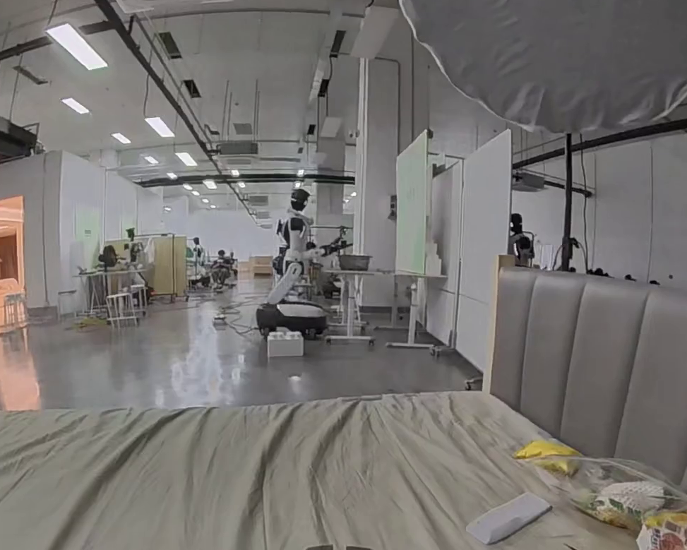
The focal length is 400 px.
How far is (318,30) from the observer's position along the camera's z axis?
5967 millimetres

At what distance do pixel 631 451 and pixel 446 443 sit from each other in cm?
35.9

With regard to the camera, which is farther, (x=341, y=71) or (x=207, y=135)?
(x=207, y=135)

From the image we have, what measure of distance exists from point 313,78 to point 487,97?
6.845 meters

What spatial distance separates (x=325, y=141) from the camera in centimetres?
738.9

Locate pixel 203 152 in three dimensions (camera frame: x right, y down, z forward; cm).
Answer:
(-264.7, -249.0, 741.2)

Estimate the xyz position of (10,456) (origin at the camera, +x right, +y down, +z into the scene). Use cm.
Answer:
(-68.5, 31.4, 56.6)

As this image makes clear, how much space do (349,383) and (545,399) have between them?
2.068 metres

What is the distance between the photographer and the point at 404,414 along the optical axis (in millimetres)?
883

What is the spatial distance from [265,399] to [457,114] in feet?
19.688

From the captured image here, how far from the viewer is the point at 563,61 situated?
2.948 ft

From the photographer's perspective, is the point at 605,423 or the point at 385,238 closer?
the point at 605,423

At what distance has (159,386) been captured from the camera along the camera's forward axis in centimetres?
266.9

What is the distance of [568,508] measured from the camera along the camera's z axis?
47.8 centimetres

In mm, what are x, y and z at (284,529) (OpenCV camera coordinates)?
(-81, 332, 451)

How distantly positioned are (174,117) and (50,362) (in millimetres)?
5358

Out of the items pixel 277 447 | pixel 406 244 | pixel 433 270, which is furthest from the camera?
pixel 406 244

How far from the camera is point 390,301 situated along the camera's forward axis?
5472mm

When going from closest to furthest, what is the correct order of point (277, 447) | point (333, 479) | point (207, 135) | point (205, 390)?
point (333, 479)
point (277, 447)
point (205, 390)
point (207, 135)

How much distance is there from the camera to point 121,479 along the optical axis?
54.1 cm

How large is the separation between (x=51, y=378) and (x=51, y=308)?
3828 millimetres

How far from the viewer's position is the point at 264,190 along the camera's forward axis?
721.5 centimetres

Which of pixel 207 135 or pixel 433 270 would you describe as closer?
pixel 433 270
